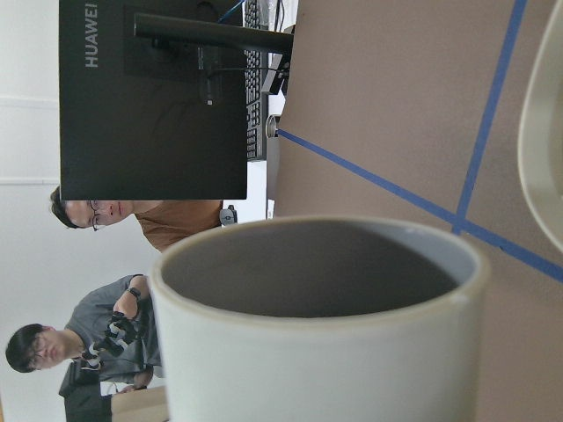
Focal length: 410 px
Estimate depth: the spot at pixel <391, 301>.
Close to 14.8 cm.

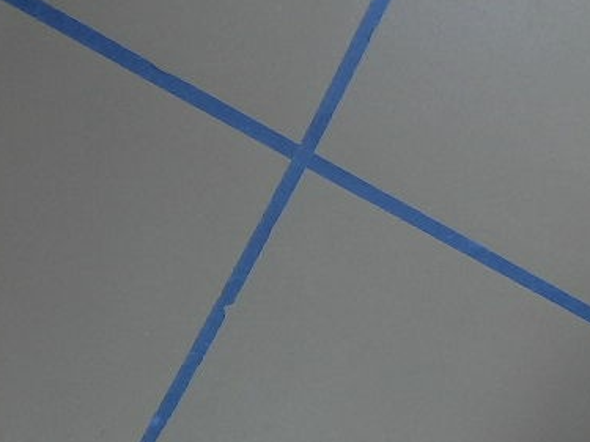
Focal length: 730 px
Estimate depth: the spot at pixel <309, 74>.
Close to 43.4 cm.

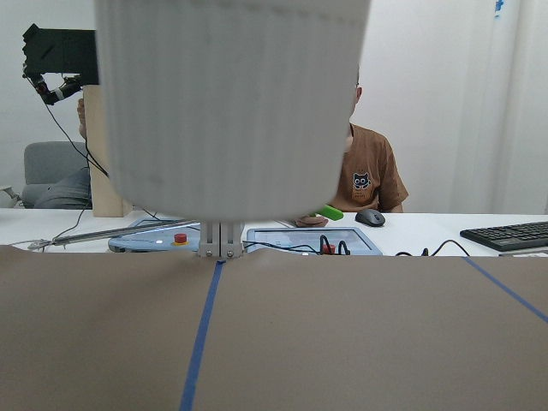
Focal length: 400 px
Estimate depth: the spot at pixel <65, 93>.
Close to 121.7 cm.

